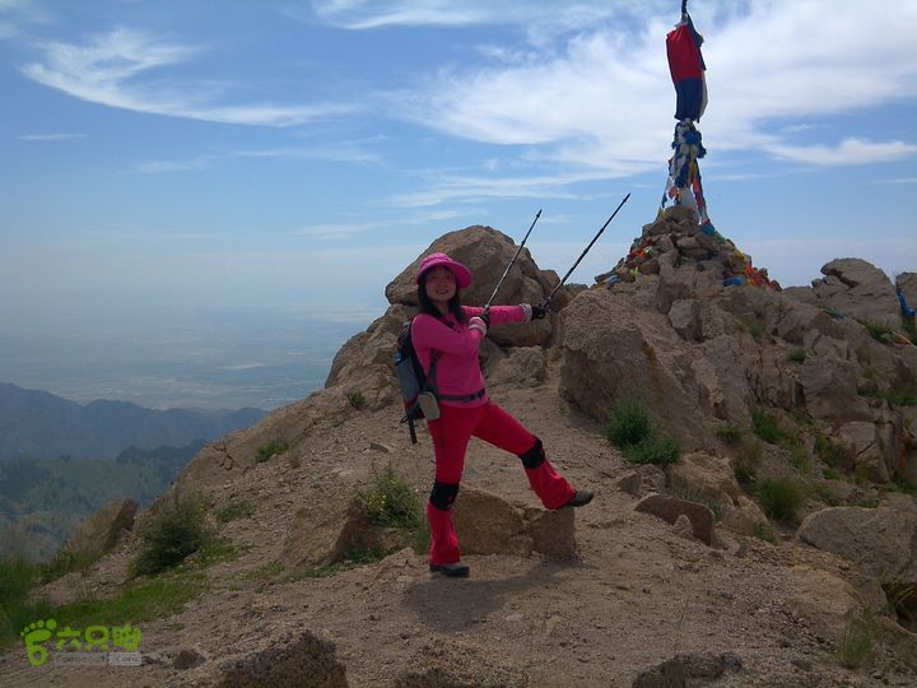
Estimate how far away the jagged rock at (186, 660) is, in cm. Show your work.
Opposite edges: (171, 665), (205, 656)
True size ≈ 19.5 cm
Size in the image = sqrt((205 - 171)^2 + (665 - 656)^2) = 35 px
Focal length ≈ 800 px
Distance = focal length * true size / size in the image = 800 * 19.5 / 35 = 445.7 cm
